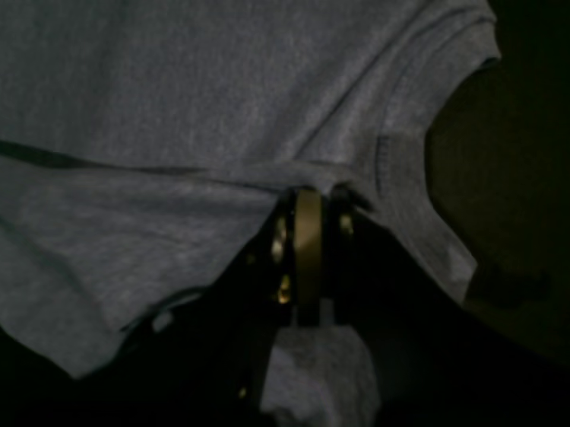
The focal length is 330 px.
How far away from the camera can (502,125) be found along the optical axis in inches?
6.65

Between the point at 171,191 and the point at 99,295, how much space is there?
0.200ft

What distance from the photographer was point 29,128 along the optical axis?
0.205 metres

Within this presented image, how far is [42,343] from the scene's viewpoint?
0.567ft

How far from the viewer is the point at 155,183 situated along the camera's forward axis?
0.171 metres

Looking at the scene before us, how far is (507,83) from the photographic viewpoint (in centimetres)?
17.1

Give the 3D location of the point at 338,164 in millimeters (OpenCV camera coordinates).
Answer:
(25, -23, 150)

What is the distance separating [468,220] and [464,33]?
0.093m

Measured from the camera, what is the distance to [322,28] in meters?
0.181

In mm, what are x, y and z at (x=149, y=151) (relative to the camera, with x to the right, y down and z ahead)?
(-75, -35, 191)

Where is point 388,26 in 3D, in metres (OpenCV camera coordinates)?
(0.050, -0.090, 0.152)

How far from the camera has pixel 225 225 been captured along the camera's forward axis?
0.545 feet

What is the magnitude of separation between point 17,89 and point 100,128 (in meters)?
0.060

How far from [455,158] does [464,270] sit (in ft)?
0.200

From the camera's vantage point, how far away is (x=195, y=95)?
0.191m

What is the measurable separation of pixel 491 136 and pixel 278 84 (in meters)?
0.122

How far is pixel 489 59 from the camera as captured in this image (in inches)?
5.88

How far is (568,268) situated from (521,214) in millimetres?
37
